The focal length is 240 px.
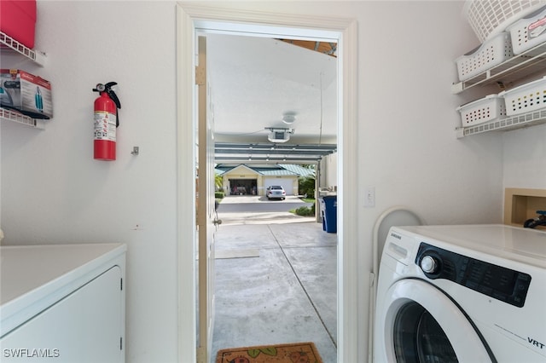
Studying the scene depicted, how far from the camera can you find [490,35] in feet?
3.84

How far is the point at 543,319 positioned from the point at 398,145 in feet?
3.35

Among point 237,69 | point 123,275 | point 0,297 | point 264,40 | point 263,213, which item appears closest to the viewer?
point 0,297

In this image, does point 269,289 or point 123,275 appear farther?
point 269,289

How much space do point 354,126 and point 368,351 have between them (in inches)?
51.1

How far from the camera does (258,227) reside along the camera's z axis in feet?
22.1

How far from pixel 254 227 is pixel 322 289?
3.97 m

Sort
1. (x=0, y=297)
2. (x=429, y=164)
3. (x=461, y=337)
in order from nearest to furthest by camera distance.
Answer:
(x=0, y=297), (x=461, y=337), (x=429, y=164)

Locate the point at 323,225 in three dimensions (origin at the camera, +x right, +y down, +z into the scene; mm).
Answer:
(1360, 1178, 6352)

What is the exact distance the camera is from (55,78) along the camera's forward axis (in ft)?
3.82

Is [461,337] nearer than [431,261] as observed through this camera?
Yes

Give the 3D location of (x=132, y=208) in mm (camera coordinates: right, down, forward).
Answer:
(-725, 139, 1224)

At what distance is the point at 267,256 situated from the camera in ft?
13.8

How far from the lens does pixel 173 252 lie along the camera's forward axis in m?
1.24

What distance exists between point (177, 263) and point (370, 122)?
1335 millimetres

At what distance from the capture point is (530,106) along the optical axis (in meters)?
1.04

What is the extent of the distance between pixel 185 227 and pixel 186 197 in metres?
0.16

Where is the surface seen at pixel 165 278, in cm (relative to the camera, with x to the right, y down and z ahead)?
(-56, 51, 124)

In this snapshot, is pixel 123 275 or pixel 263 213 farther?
pixel 263 213

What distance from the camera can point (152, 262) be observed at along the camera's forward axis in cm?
124

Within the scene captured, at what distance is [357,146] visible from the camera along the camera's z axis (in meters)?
1.37

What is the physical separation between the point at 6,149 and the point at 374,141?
1.89 m

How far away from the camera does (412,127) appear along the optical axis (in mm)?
1440
